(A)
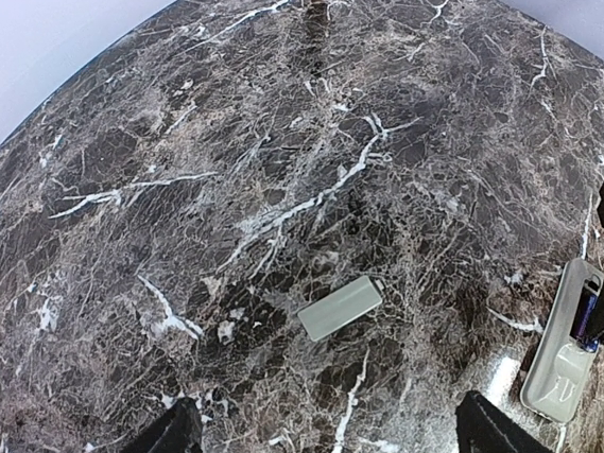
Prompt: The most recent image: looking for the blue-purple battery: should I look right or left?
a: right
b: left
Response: a

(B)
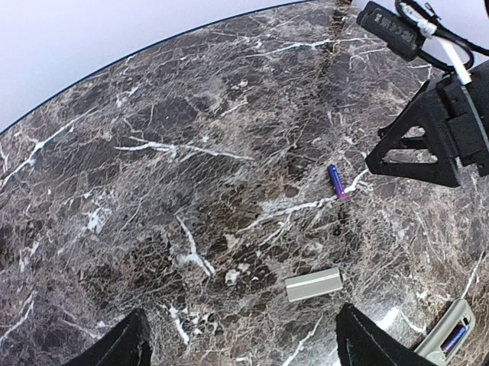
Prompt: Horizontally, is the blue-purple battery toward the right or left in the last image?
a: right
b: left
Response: a

